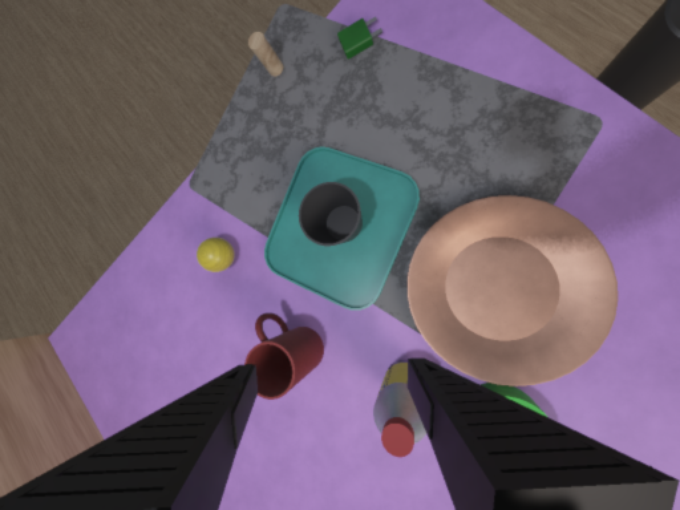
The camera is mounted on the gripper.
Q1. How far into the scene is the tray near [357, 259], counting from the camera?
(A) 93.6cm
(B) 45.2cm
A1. B

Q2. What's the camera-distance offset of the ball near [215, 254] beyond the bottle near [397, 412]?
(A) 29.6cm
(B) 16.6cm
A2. B

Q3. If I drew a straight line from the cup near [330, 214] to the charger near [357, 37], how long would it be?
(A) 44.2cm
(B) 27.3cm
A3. B

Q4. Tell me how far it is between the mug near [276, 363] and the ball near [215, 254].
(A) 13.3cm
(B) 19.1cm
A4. B

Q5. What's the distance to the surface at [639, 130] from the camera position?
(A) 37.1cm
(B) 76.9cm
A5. A

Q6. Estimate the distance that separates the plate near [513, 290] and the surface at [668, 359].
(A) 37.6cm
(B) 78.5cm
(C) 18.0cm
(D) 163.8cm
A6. C

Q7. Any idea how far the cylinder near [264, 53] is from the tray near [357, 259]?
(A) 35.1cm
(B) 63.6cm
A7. A

